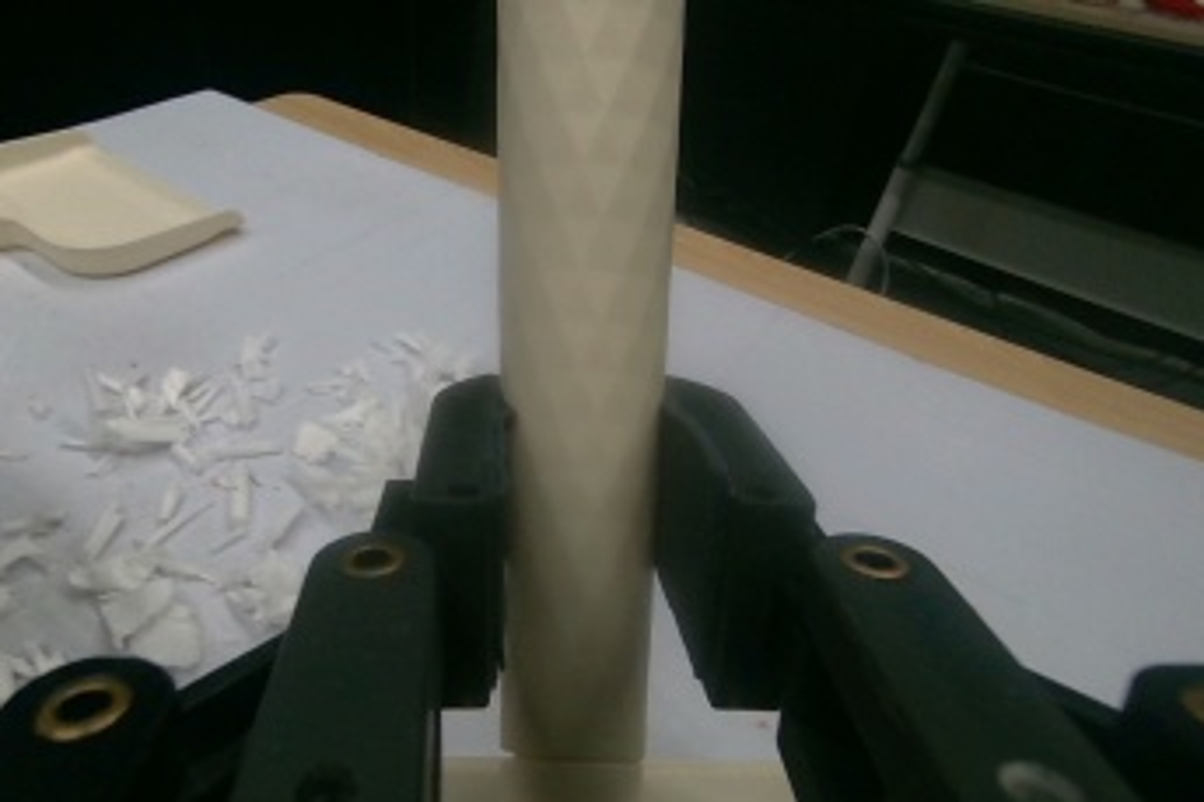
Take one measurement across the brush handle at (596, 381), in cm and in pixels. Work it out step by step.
Actual size ≈ 2.0 cm
Opposite edges: (502, 381), (663, 381)
Apparent size = 663 - 502 = 161 px
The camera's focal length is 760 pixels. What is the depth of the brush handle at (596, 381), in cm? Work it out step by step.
Depth = focal length × actual size / apparent size = 760 × 2.0 / 161 = 9.4 cm
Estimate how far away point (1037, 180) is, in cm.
142.3
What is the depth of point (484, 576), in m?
0.077
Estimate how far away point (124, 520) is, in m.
0.289
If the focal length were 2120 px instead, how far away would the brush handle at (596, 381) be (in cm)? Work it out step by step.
Depth = focal length × actual size / apparent size = 2120 × 2.0 / 161 = 26.3 cm
